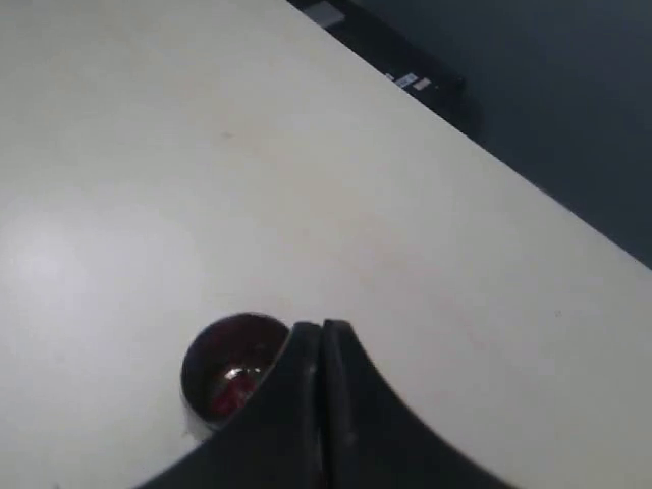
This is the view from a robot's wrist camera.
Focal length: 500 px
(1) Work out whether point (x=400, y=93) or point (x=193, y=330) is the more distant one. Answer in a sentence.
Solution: Of point (x=400, y=93) and point (x=193, y=330), the camera is farther from point (x=400, y=93).
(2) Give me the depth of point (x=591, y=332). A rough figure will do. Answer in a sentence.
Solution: The z-distance from the camera to point (x=591, y=332) is 0.38m.
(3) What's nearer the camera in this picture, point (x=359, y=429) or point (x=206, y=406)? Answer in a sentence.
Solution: Out of point (x=359, y=429) and point (x=206, y=406), closest to the camera is point (x=359, y=429).
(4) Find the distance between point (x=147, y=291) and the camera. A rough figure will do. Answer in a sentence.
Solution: In camera coordinates, point (x=147, y=291) has a depth of 0.38m.
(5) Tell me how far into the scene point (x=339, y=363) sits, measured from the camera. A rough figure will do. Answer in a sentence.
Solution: From the lens, point (x=339, y=363) is about 0.09m away.
